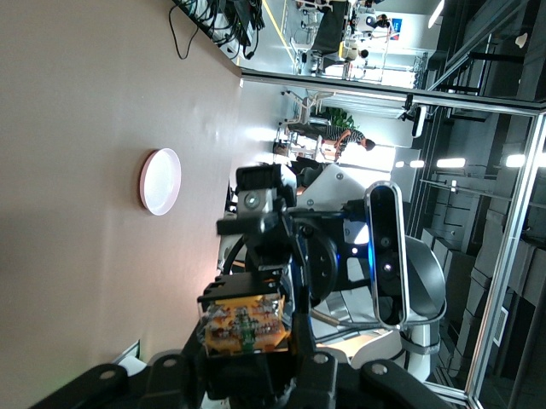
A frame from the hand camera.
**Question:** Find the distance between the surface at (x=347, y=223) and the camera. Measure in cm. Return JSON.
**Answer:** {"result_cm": 29.0}

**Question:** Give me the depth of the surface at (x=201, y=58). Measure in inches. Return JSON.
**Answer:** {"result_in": 40.9}

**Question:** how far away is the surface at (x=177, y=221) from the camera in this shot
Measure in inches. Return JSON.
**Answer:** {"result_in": 42.3}

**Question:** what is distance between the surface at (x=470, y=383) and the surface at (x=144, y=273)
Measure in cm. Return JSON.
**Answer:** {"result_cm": 133.1}

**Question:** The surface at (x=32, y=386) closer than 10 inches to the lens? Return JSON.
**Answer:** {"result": false}

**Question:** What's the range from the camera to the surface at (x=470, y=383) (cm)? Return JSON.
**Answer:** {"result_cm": 132.4}

